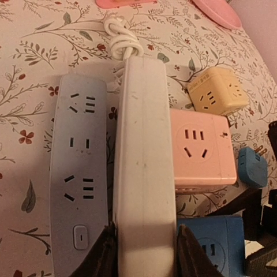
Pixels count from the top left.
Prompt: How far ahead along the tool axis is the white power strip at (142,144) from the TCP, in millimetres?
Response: 31mm

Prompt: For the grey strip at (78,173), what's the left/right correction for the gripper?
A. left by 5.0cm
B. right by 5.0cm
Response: A.

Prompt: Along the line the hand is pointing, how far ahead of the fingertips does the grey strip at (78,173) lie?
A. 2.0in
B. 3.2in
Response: A.

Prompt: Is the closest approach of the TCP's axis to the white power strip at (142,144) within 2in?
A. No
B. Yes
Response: B.

